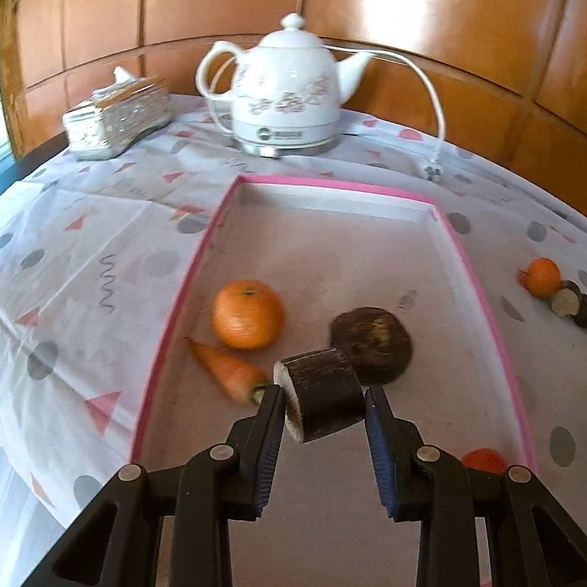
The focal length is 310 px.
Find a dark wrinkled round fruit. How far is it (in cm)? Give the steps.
Pixel: (371, 337)
Endpoints: (347, 312), (399, 375)
Size in pixels = √((399 − 347)² + (375 − 312)²) = 82 px
Real size ≈ 4.4 cm
Distance = focal length × real size / size in pixels = 310 × 4.4 / 82 = 16.6 cm
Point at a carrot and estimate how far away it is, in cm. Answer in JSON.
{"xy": [243, 380], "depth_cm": 14.0}
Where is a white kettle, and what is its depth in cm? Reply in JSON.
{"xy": [287, 91], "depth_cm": 28.9}
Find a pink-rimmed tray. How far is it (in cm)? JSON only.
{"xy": [335, 248], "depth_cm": 23.9}
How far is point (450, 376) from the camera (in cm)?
17.8
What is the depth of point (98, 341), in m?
0.16
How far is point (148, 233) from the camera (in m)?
0.23
